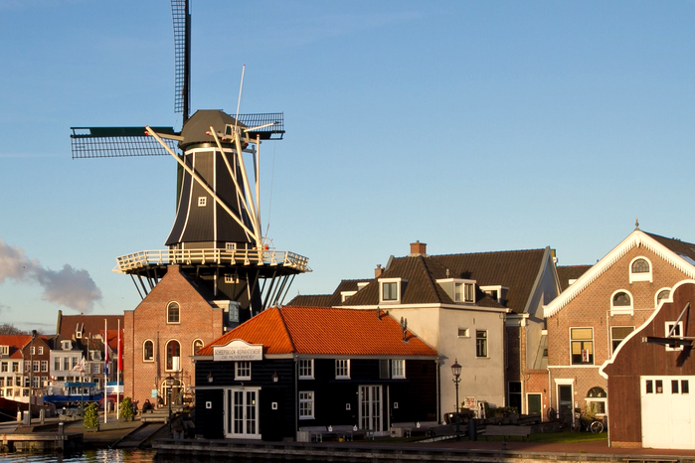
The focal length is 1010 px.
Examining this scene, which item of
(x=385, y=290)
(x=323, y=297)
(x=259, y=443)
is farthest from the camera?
(x=323, y=297)

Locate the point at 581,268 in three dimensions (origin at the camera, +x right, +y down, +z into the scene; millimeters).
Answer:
(15973, 2574, 69937)

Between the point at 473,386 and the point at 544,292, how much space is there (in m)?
9.76

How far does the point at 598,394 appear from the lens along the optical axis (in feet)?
161

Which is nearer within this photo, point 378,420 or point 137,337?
point 378,420

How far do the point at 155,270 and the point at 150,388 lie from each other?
312 inches

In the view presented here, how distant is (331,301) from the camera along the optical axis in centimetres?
6442

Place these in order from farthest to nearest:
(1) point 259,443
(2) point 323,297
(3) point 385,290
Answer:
1. (2) point 323,297
2. (3) point 385,290
3. (1) point 259,443

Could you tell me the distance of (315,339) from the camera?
46340 mm

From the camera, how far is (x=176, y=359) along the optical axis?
62.5 metres

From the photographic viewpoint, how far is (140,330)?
62947mm

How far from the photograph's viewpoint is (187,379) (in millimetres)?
61725

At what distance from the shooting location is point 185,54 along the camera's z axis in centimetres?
7723

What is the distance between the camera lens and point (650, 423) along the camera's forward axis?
124 ft

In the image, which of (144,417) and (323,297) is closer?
(144,417)

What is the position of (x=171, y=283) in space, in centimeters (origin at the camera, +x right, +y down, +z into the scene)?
(-1107, 328, 6290)

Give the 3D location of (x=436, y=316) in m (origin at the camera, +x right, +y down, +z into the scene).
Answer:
(4.66, 4.45, 52.85)

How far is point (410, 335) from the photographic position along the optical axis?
173 ft

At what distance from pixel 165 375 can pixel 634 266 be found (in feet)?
97.0

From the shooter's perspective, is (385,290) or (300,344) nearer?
(300,344)

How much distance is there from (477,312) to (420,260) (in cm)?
424

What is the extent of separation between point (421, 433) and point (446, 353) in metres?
8.39

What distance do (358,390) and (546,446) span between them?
10.5m
